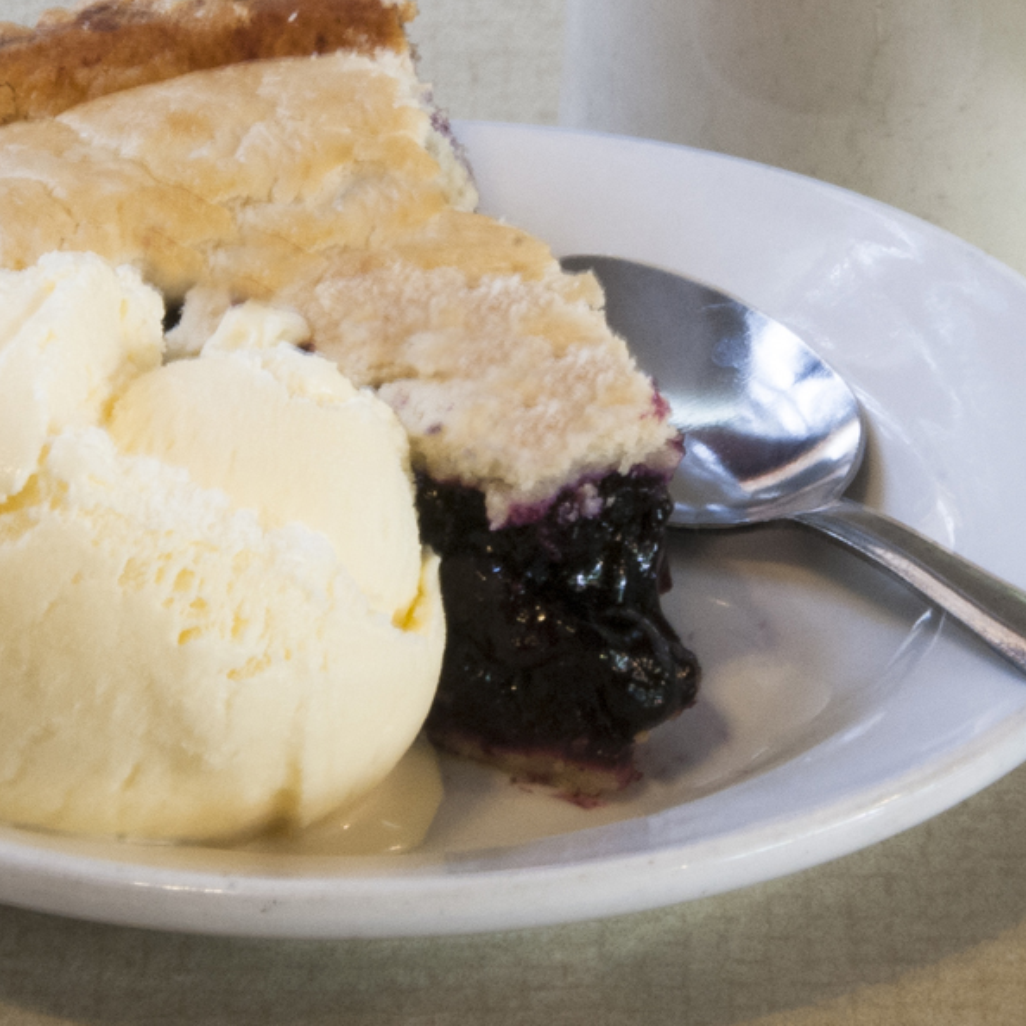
The photo places the dessert on plate at <227, 223> at a depth of 291 millimetres.
